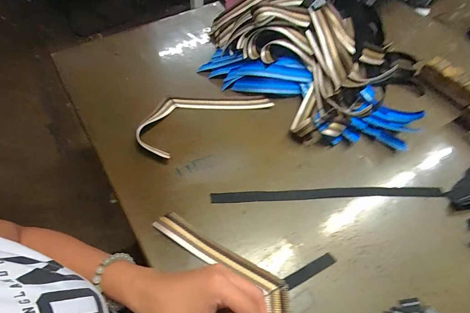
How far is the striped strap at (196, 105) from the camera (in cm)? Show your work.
Edge pixels: (149, 151), (258, 96)
Physical span: about 22.6 cm
Span in the image = sqrt((258 - 149)^2 + (151 - 96)^2) = 122 px
Focal length: about 260 px
Distance = focal length * physical span / span in the image = 260 * 22.6 / 122 = 48.2 cm
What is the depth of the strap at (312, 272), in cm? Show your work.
Edge pixels: (287, 284), (333, 256)
Physical span: about 7.3 cm
Span in the image = sqrt((333 - 287)^2 + (284 - 256)^2) = 54 px
Distance = focal length * physical span / span in the image = 260 * 7.3 / 54 = 35.1 cm
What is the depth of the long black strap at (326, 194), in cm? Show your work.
Edge pixels: (210, 197), (442, 191)
Physical span: about 36.6 cm
Span in the image = sqrt((442 - 210)^2 + (197 - 191)^2) = 232 px
Distance = focal length * physical span / span in the image = 260 * 36.6 / 232 = 41.0 cm
